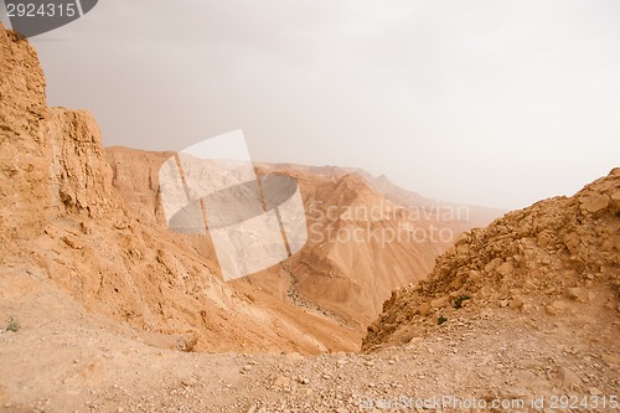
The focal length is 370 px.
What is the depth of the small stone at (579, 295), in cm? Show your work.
Edge pixels: (567, 292), (589, 296)
Physical span ≈ 31.3 cm
Span in pixels = √((589 - 567)² + (296 - 292)²) = 22 px
Depth = focal length × physical span / span in pixels = 370 × 31.3 / 22 = 526.4 cm
